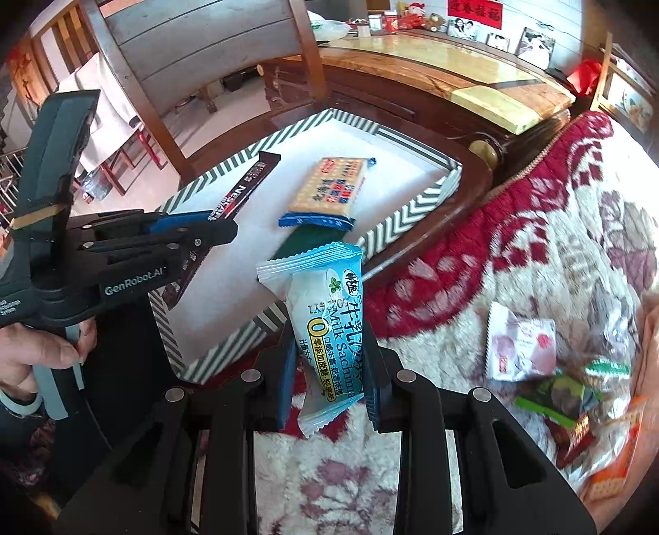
pixel (357, 384)/pixel (115, 217) farther from lens:
pixel (115, 217)
distance camera to pixel (337, 311) (centimetres):
9.9
farther from lens, pixel (326, 296) or pixel (400, 226):
pixel (400, 226)
estimated depth of pixel (291, 326) (centimetres):
10.8
pixel (408, 105) range from camera (centimetres):
54.0
dist pixel (400, 226) to pixel (115, 217) (centimetres):
23.5
